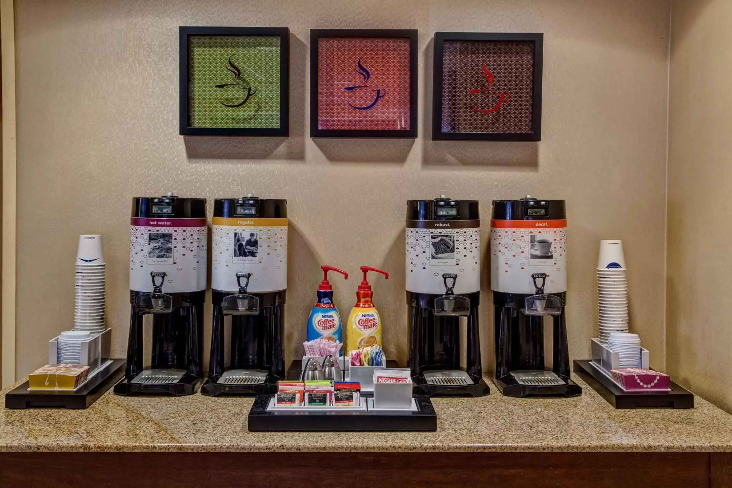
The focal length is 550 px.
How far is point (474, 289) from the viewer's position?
1551 mm

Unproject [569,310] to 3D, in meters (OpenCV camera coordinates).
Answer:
(0.65, 0.21, 1.76)

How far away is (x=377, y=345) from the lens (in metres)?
1.61

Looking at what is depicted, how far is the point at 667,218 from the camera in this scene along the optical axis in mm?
1734

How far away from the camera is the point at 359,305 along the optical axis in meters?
1.64

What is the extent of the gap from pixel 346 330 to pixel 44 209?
3.34ft

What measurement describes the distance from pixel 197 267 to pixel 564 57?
4.22ft

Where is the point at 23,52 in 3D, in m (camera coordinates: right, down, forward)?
(-1.06, -0.59, 1.71)

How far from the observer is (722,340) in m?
1.45

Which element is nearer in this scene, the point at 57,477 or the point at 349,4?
the point at 57,477

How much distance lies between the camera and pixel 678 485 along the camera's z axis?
48.1 inches

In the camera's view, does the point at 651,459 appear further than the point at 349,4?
No

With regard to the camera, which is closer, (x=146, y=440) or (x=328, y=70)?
(x=146, y=440)

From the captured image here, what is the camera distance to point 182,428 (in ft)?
4.15

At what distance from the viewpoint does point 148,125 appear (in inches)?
68.1

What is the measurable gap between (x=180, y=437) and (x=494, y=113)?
1.25 meters

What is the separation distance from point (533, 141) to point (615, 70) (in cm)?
35

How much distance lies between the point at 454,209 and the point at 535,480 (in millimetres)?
700

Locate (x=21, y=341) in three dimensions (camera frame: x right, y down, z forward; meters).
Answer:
(-1.09, 0.31, 1.75)

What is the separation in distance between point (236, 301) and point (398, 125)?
0.72 metres

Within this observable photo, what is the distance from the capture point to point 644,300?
175cm
